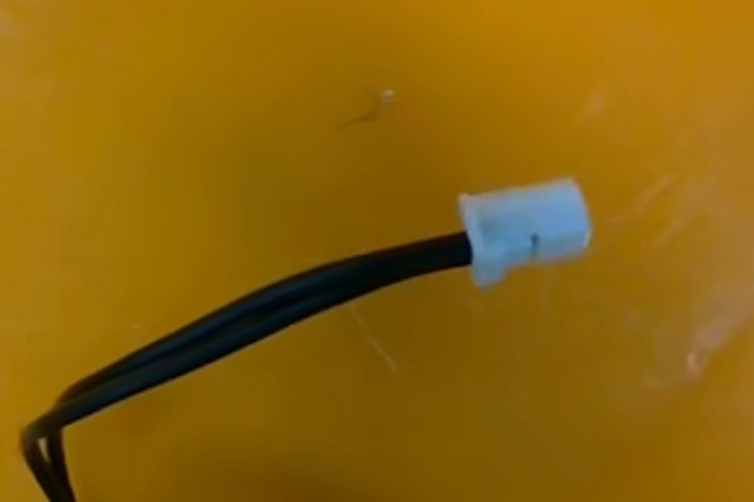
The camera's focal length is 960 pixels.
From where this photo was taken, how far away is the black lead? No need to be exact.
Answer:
Around 10cm.
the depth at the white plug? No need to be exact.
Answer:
Around 10cm.
